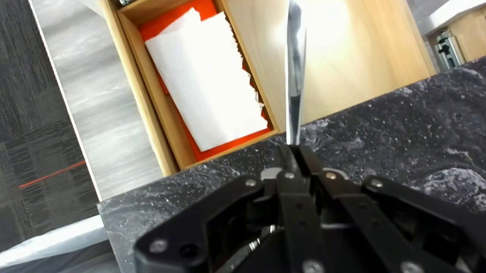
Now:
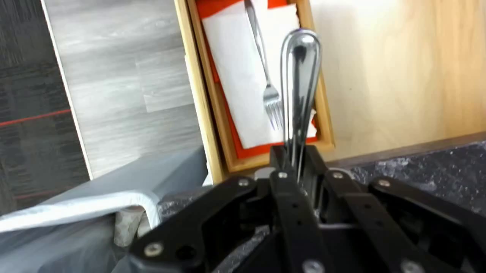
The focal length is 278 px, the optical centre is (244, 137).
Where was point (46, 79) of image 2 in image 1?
[62, 137]
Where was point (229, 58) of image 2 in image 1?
[173, 71]
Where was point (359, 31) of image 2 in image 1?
hidden
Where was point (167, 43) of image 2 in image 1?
hidden
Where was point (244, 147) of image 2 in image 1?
[201, 150]
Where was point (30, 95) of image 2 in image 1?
[49, 154]
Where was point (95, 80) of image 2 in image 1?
[104, 131]
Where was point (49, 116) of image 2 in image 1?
[67, 171]
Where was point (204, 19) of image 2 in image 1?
[146, 42]
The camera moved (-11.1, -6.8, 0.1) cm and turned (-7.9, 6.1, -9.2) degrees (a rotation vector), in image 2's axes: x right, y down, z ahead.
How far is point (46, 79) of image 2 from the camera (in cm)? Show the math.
Match in image 1: (62, 137)
Lens distortion: small
Without the rotation = (62, 137) rotated by (7.9, -6.1, 9.2) degrees = (19, 62)
Shift in x = 19 - 46 = -27 px
Pixels from centre = 19 - 244 = -225 px
Depth = (focal length * move right - pixels from centre * move ahead) / shift = (278 * (-11.1) - (-225) * 0.1) / (-27) = (-3085.8 - (-22.5)) / (-27) = -3063.3 / (-27) = 113.5 cm
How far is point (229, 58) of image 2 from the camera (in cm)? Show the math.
Match in image 1: (173, 71)
Lens distortion: small
Without the rotation = (173, 71) rotated by (7.9, -6.1, 9.2) degrees = (152, 12)
Shift in x = 152 - 229 = -77 px
Pixels from centre = 152 - 244 = -92 px
Depth = (focal length * move right - pixels from centre * move ahead) / shift = (278 * (-11.1) - (-92) * 0.1) / (-77) = (-3085.8 - (-9.2)) / (-77) = -3076.6 / (-77) = 40.0 cm
